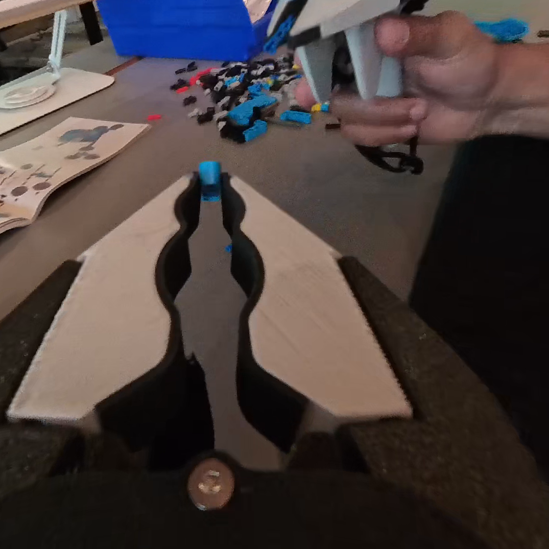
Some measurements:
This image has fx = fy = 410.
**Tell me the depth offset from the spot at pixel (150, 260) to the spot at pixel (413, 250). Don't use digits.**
one hundred ninety-eight millimetres

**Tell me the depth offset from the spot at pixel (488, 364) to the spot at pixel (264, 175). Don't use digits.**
one hundred fifty-four millimetres

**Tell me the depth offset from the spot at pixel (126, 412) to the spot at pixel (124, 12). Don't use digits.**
five hundred eight millimetres

